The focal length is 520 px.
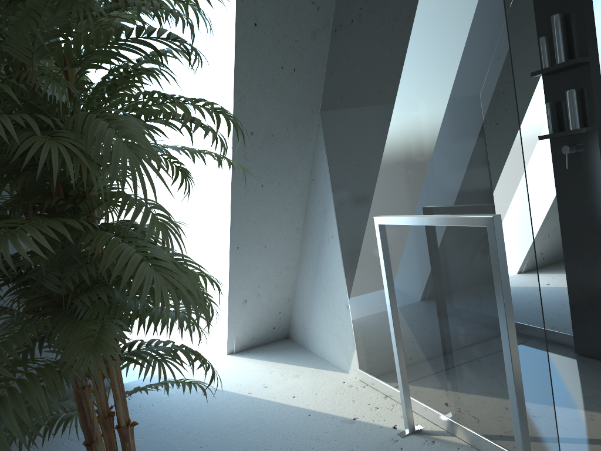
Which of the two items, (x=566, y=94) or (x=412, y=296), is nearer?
(x=412, y=296)

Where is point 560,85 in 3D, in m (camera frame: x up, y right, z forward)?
(0.64, 1.18, 2.37)

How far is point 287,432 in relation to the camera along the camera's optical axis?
7.25ft

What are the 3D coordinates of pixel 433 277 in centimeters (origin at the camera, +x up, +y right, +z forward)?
(-19, 49, 192)

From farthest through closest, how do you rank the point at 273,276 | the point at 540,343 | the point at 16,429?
the point at 273,276, the point at 540,343, the point at 16,429

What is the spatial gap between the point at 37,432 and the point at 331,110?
176 cm

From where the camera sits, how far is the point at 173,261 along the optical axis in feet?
3.53

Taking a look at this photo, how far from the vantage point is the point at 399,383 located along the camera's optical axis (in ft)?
6.67

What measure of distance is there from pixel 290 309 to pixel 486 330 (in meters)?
1.83

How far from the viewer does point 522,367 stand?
5.20 ft

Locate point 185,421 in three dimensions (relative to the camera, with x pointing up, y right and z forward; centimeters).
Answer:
(-93, -55, 248)

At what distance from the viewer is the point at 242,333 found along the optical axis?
3350 millimetres

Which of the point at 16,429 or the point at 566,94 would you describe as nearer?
the point at 16,429

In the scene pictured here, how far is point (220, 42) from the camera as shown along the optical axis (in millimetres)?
2344

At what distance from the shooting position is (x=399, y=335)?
2.01 m

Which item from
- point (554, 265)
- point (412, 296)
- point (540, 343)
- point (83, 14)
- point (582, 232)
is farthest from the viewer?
point (554, 265)

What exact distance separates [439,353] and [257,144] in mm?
1263

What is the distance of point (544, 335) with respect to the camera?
1482mm

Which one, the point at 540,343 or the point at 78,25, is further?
the point at 540,343

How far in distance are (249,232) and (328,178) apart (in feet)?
1.86

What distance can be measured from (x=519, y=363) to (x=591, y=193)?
4.04ft

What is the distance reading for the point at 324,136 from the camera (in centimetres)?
253

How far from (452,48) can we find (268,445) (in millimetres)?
1648
